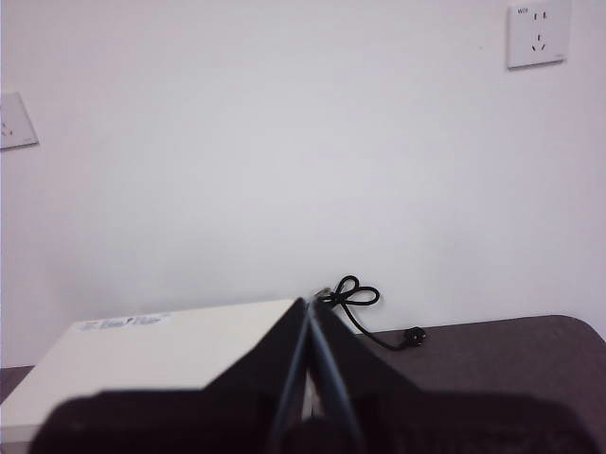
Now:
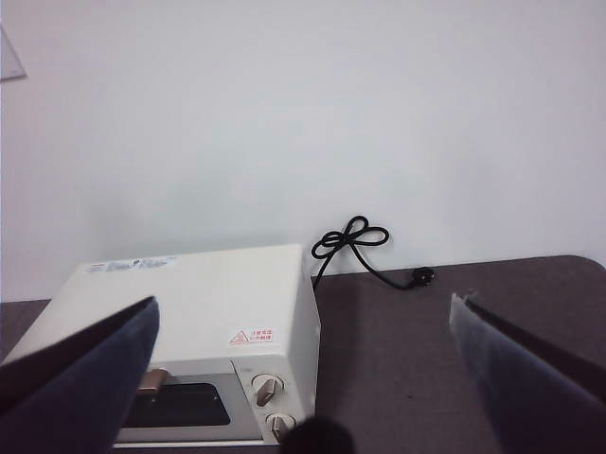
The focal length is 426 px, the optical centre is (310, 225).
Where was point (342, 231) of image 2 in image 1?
[334, 290]
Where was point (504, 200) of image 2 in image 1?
[488, 261]
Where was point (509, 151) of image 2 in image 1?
[490, 214]
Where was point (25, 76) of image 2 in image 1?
[37, 143]
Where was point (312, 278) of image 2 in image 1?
hidden
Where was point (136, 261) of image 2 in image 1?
[130, 319]
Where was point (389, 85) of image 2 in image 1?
[375, 153]
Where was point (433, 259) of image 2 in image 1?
[425, 320]
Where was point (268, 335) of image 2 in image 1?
hidden
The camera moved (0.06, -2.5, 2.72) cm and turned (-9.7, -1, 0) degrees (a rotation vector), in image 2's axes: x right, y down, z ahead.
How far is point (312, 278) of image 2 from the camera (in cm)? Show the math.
In image 1: hidden, so can't triangulate
Estimated depth ~ 85.3 cm
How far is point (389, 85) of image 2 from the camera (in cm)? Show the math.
In image 1: (375, 153)
Lens distortion: small
With the camera's turn undone = (375, 153) rotated by (9.7, 1, 0) degrees = (386, 76)
Disparity in y = 76 - 85 = -9 px, too small to triangulate
Estimated depth ~ 67.3 cm
